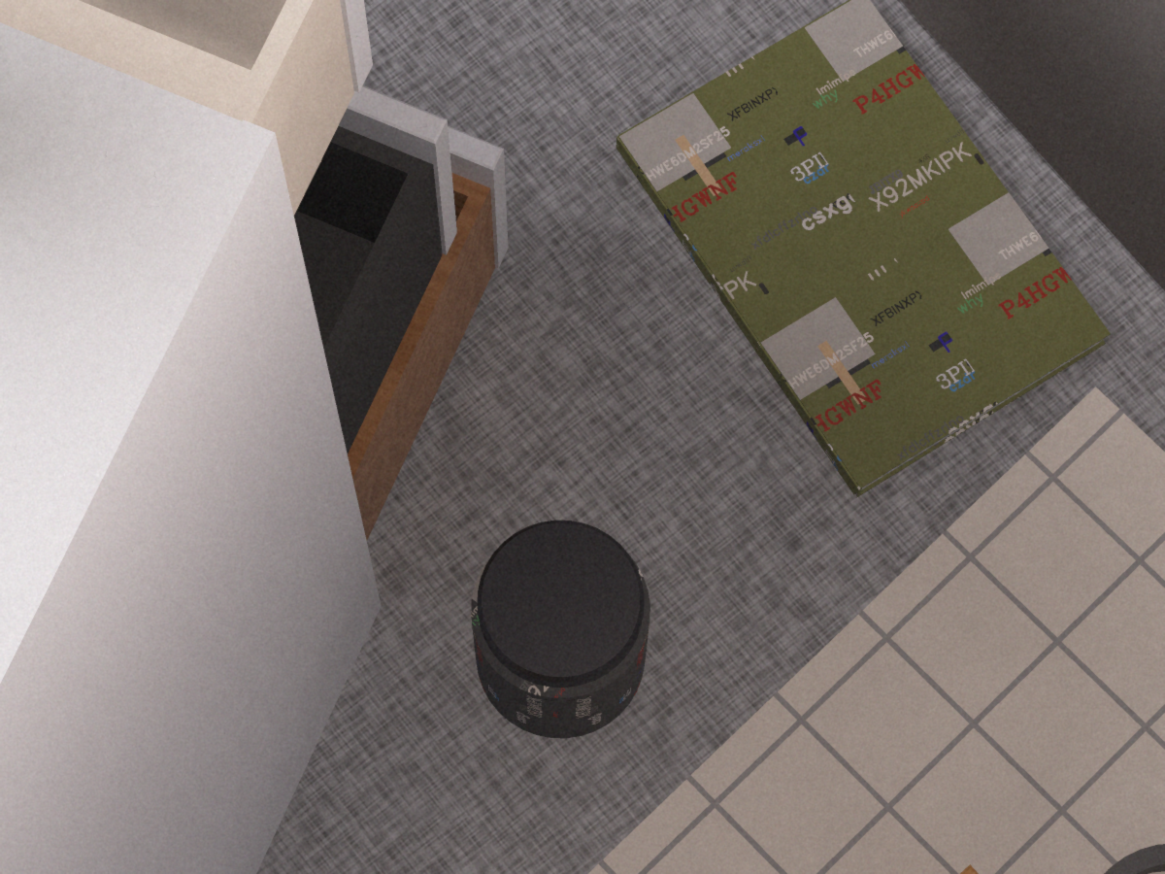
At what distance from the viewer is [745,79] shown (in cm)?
160.7

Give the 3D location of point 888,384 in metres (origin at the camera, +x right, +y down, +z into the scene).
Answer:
(0.153, -0.026, 1.558)

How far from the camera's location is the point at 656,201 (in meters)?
1.60

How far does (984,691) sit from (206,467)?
0.58 m

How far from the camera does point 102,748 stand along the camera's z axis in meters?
1.07

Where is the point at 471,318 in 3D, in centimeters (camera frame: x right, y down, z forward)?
(-5.6, -6.0, 157.1)

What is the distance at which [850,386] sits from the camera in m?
1.56

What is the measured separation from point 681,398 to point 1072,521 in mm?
205

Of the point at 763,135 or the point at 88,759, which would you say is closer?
the point at 88,759

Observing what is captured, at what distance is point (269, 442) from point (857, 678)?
0.48 metres

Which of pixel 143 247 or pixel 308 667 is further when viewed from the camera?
pixel 308 667

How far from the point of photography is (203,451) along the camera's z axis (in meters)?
1.04

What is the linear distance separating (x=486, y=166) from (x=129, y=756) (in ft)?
1.40

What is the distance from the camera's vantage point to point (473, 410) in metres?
1.57

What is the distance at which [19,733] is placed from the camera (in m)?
0.96

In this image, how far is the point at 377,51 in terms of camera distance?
5.338ft

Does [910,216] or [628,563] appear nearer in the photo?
[628,563]
